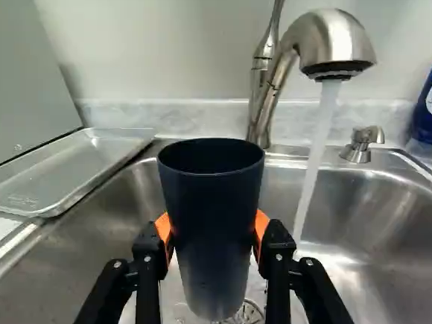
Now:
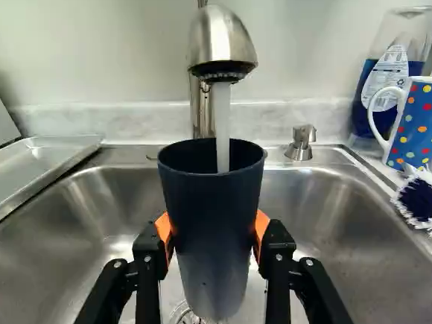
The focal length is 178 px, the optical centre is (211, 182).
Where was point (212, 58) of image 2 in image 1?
[332, 58]
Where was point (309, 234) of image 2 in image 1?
[360, 240]
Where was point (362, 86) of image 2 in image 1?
[428, 91]
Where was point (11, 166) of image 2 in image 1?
[76, 152]
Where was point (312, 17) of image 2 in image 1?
[378, 18]
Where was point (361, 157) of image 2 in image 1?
[423, 163]
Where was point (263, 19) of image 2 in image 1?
hidden
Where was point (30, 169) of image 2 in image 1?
[94, 156]
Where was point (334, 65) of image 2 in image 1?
[398, 67]
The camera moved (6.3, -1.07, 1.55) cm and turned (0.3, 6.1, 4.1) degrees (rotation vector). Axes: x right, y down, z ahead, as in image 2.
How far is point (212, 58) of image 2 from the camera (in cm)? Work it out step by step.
Match in image 1: (332, 58)
Lens distortion: small
Without the rotation = (332, 58) rotated by (-0.3, -6.1, -4.1) degrees = (297, 60)
Shift in x = 297 - 212 = 85 px
Pixels from centre = 297 - 211 = 86 px
Depth = (focal length * move right - pixels from centre * move ahead) / shift = (178 * 6.3 - 86 * 1.55) / 85 = (1121.4 - 133.3) / 85 = 988.1 / 85 = 11.6 cm
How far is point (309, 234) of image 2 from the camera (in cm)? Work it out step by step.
Match in image 1: (360, 240)
Lens distortion: small
Without the rotation = (360, 240) rotated by (-0.3, -6.1, -4.1) degrees = (334, 227)
Shift in x = 334 - 309 = 25 px
Pixels from centre = 334 - 211 = 123 px
Depth = (focal length * move right - pixels from centre * move ahead) / shift = (178 * 6.3 - 123 * 1.55) / 25 = (1121.4 - 190.65) / 25 = 930.75 / 25 = 37.2 cm
